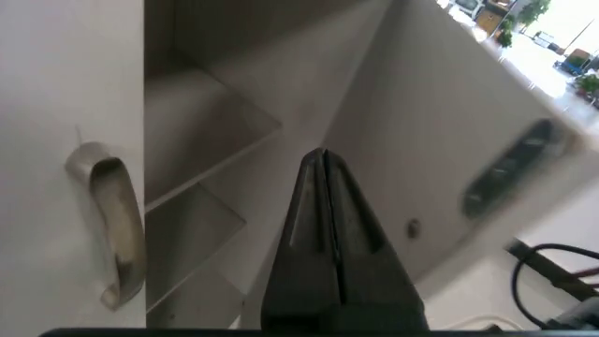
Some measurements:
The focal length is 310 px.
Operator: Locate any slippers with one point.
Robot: I don't see any slippers in this image.
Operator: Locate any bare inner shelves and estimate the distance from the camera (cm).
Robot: column 211, row 140, 33.6 cm
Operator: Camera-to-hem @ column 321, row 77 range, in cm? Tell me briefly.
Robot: No hem in view, so I can't say.
